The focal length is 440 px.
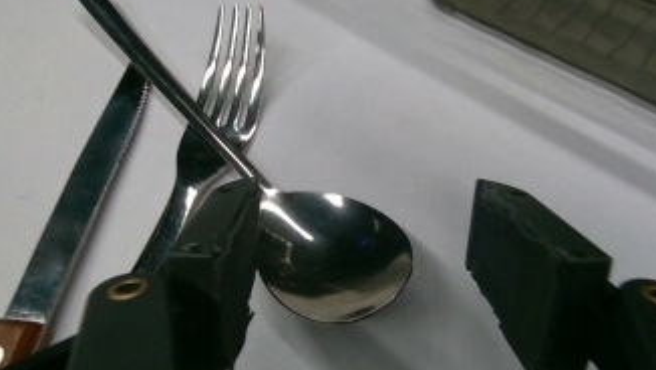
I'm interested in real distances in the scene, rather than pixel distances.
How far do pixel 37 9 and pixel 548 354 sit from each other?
233 mm

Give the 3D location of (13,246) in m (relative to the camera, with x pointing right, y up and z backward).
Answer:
(-0.097, -0.019, -0.132)

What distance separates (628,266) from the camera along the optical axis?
4.51 inches

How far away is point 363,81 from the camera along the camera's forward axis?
0.508ft

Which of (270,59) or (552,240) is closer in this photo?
(552,240)

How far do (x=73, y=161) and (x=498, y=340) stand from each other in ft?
0.466

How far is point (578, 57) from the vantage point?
146 millimetres

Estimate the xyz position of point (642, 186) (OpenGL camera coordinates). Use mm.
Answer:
(91, 0, -127)

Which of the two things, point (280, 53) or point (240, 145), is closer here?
point (240, 145)

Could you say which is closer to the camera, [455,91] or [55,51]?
[455,91]

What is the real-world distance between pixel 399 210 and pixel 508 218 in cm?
5.2

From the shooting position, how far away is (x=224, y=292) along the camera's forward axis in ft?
0.216

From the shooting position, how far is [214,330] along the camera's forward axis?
0.065m

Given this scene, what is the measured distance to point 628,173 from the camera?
12.9 cm

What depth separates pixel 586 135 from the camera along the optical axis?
137 millimetres

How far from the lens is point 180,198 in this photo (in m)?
0.135

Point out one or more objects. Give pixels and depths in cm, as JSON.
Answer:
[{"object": "fork", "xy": [218, 117], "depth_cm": 15.1}, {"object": "metal spoon", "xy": [333, 254], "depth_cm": 8.6}, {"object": "knife", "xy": [81, 208], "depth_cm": 13.3}]

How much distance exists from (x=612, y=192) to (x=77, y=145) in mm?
172
